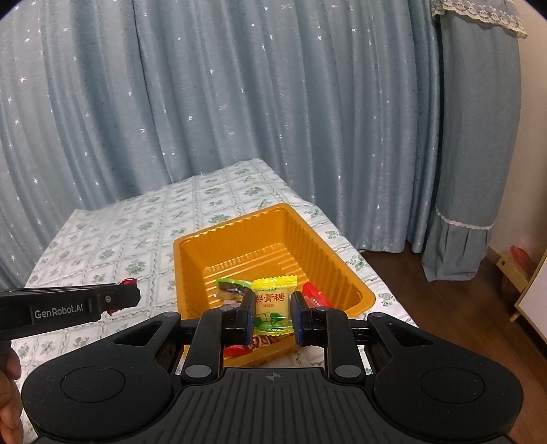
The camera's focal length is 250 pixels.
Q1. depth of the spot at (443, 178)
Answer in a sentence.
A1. It's roughly 100.1 cm from the lens.

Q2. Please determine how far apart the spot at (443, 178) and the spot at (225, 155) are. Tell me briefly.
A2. Just about 99.2 cm.

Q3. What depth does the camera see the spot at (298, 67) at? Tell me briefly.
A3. Roughly 80.6 cm from the viewpoint.

